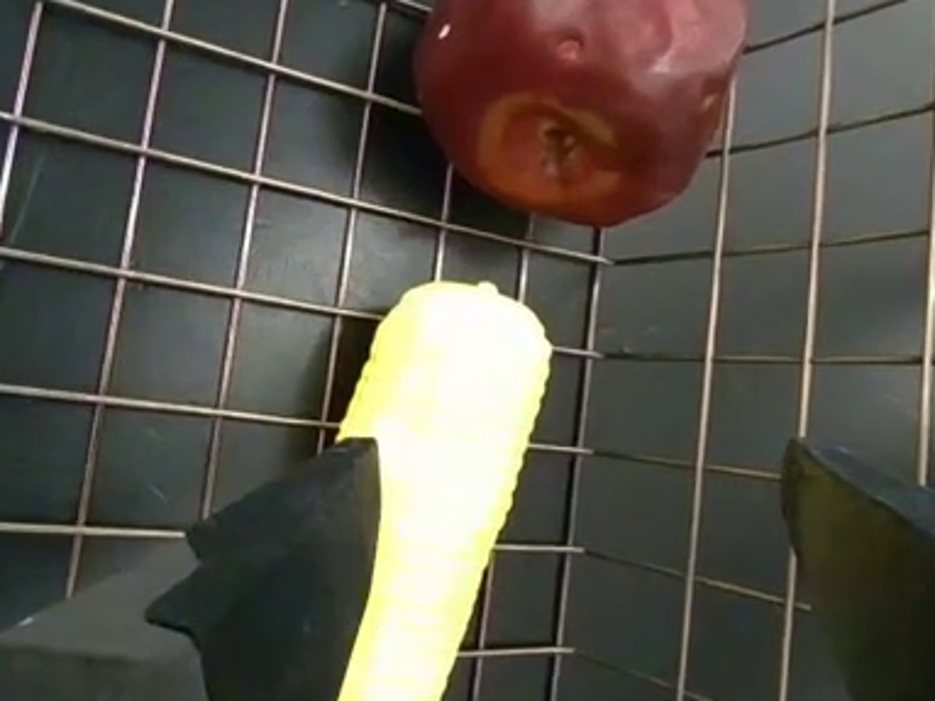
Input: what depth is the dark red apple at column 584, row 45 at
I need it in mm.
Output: Around 155 millimeters
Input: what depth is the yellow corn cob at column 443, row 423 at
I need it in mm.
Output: Around 157 millimeters
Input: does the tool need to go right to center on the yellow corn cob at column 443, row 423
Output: No
